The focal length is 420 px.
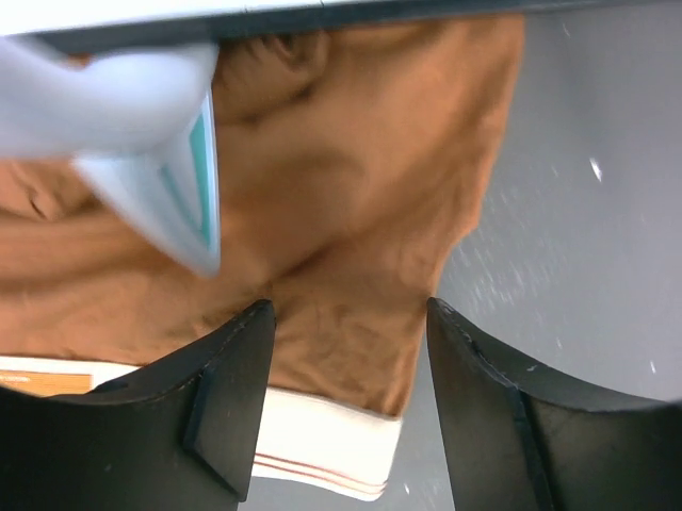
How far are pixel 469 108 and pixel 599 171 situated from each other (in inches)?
2.32

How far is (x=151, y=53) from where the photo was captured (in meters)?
0.095

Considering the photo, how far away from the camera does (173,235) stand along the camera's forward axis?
10.8 centimetres

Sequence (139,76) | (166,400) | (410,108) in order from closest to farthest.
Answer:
1. (166,400)
2. (139,76)
3. (410,108)

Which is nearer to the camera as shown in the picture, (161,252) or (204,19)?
(204,19)

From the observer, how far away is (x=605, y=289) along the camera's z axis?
0.545 ft

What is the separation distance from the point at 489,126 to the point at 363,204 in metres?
0.051

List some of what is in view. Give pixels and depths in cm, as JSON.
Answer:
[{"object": "headphones", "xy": [117, 105], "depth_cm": 8.1}, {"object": "tan briefs", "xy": [362, 202], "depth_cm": 14.1}]

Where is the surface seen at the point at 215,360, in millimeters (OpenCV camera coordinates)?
(-28, 23, 90)

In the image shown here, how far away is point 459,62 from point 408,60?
1.8 centimetres

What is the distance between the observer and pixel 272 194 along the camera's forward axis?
139mm

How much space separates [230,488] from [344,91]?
0.382 feet

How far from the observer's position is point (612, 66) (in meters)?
0.149

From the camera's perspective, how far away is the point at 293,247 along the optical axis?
0.144 meters

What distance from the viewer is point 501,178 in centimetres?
15.2

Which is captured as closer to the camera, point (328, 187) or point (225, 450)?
point (225, 450)

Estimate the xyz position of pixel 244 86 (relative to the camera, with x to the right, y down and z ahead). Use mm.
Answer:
(-31, -51, 126)

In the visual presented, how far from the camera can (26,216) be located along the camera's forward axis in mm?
129
